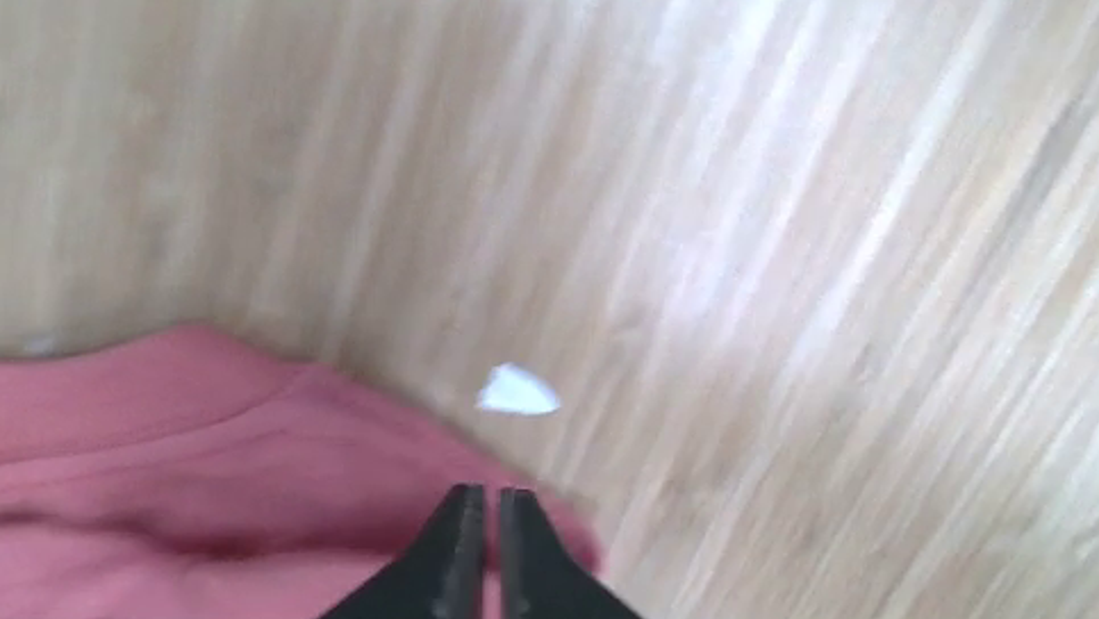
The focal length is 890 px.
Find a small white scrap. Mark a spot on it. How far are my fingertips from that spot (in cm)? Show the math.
Where the fingertips would meet: at (487, 514), depth ≈ 14.9 cm
Small white scrap: at (513, 390), depth ≈ 16.7 cm
Forward = object depth − fingertip depth = 16.7 − 14.9 = 1.8 cm
Right of the fingertips ≈ 0.4 cm
Down from the fingertips ≈ -2.1 cm
Total distance = √(forward² + right² + down²) = √(1.8² + 0.4² + (-2.1)²) = 2.8 cm
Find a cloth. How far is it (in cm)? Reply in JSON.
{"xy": [178, 476], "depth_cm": 17.1}
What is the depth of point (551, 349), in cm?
16.4
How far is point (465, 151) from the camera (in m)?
0.151
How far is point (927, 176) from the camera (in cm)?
15.2
